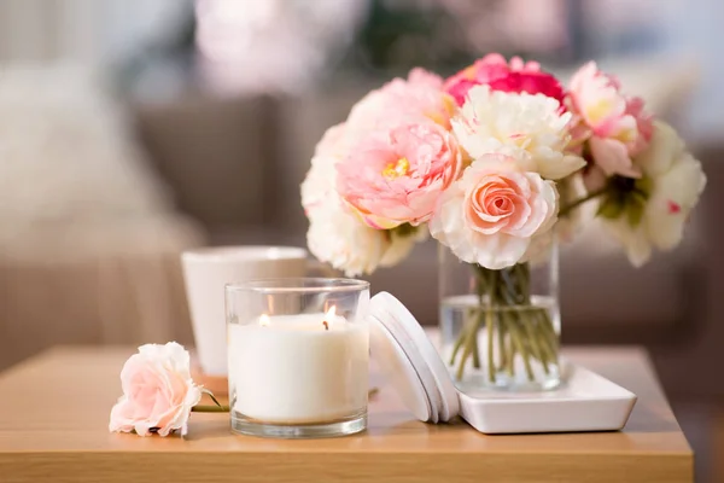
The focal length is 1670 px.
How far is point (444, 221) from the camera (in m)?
1.004
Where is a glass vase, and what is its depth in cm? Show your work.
Pixel: (501, 324)
Opposite edges: (444, 246), (521, 390)
Size in the image = √((521 - 444)² + (390 - 246)²) = 163 px
Actual size ≈ 10.9 cm
Distance from the camera = focal length · actual size / size in the image = 1670 · 10.9 / 163 = 111.7 cm
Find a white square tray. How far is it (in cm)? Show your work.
Pixel: (552, 407)
Opposite edges: (460, 414), (635, 400)
Size in the image = √((635 - 460)² + (414 - 400)²) = 176 px
Actual size ≈ 10.5 cm
Distance from the camera = focal length · actual size / size in the image = 1670 · 10.5 / 176 = 99.6 cm
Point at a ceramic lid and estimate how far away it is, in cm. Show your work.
Pixel: (410, 361)
Opposite edges: (374, 296), (445, 420)
Size in the image = √((445 - 374)² + (420 - 296)²) = 143 px
Actual size ≈ 8.7 cm
Distance from the camera = focal length · actual size / size in the image = 1670 · 8.7 / 143 = 101.6 cm
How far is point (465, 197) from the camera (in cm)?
100.1
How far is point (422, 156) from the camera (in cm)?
101.4
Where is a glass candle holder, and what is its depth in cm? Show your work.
Pixel: (298, 356)
Opposite edges: (298, 279), (298, 437)
Size in the image = 437 - 279 = 158 px
Actual size ≈ 9.3 cm
Distance from the camera = focal length · actual size / size in the image = 1670 · 9.3 / 158 = 98.3 cm
